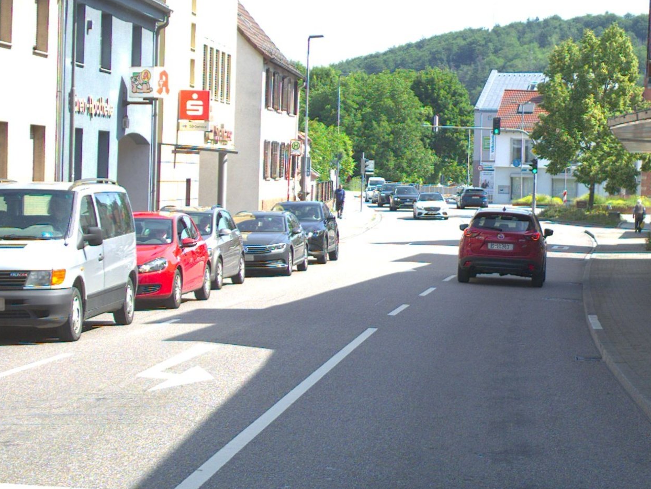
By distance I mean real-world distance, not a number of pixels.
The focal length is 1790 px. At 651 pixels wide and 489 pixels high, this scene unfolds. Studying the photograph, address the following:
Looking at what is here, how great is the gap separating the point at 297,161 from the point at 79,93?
95.2 ft

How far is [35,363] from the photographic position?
1753 cm

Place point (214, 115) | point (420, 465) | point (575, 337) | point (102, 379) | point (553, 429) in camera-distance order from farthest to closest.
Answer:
point (214, 115) → point (575, 337) → point (102, 379) → point (553, 429) → point (420, 465)

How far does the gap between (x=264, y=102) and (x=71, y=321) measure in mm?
35661

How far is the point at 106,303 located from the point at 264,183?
37.4 metres

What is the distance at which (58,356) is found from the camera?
18.3 meters

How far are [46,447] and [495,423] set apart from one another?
4167 mm

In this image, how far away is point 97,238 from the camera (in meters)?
20.8

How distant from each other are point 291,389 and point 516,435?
2.76 metres

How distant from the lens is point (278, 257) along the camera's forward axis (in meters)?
39.5

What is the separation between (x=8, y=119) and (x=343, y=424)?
1910cm

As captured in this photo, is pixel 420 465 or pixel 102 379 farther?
pixel 102 379

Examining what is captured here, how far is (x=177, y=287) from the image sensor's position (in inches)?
953

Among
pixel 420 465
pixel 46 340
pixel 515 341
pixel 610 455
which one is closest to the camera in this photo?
pixel 420 465

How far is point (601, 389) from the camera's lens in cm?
1761

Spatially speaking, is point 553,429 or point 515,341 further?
point 515,341

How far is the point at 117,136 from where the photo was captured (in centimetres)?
4093

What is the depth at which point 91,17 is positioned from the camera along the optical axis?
36026mm

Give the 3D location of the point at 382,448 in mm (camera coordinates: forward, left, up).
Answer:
(12090, -385, -1363)

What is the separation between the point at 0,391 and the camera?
14903 millimetres

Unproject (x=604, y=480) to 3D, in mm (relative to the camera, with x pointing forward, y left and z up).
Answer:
(11049, -1724, -1448)

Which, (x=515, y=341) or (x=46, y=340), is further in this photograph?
(x=515, y=341)

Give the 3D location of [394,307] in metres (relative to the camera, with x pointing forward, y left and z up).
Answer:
(28.70, -1.11, -1.00)
